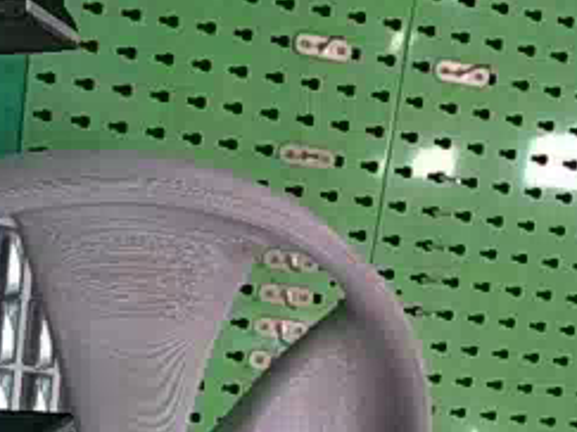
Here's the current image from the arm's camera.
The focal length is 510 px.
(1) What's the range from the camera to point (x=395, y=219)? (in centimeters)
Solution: Roughly 72.6 centimeters.
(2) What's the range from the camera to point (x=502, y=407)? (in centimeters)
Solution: Roughly 75.7 centimeters.
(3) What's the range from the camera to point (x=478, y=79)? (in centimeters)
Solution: Roughly 71.0 centimeters.
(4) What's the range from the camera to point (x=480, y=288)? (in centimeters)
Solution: Roughly 75.2 centimeters.
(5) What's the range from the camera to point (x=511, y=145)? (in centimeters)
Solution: Roughly 72.1 centimeters.
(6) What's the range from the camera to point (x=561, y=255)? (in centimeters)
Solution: Roughly 73.9 centimeters.
